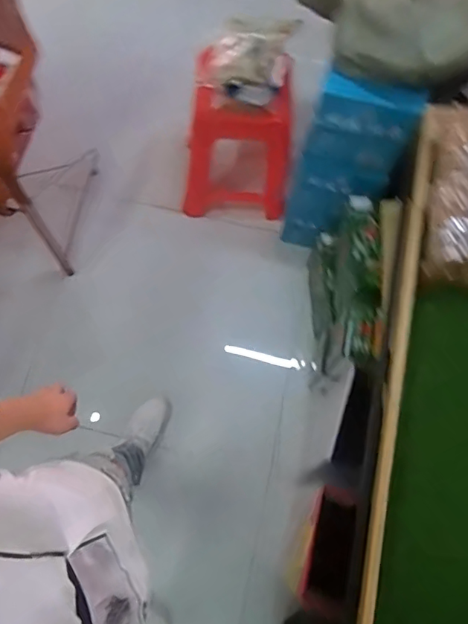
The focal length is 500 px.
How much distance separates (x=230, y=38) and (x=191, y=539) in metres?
1.429

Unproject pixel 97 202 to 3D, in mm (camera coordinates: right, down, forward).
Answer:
(-473, -377, 1701)

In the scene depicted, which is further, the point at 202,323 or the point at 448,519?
the point at 202,323

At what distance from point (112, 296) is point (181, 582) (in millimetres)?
938

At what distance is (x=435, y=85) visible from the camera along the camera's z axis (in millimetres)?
1109

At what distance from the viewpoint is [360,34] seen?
3.534ft

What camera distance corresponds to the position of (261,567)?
1.370 meters

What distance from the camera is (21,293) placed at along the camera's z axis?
163.5 cm

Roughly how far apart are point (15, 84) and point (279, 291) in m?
1.007

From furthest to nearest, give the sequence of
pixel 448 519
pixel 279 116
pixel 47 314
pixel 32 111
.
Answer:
pixel 47 314
pixel 279 116
pixel 32 111
pixel 448 519

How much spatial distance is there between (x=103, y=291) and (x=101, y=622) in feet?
4.446

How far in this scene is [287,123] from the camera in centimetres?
147.2

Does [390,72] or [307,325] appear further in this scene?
[307,325]

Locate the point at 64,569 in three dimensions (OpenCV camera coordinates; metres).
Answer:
(-0.145, 0.219, 0.408)

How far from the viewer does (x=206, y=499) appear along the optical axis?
148.8 centimetres

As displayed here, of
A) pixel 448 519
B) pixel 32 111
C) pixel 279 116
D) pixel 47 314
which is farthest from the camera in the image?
pixel 47 314

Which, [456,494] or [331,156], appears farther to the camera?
[331,156]

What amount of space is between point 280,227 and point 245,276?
204 mm

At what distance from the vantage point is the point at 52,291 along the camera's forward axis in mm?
1671

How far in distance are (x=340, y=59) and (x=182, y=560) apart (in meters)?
1.366

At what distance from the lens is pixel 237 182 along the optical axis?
193.5 centimetres

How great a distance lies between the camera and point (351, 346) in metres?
1.203

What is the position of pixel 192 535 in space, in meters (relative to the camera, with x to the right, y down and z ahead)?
(-0.127, 0.666, 1.454)
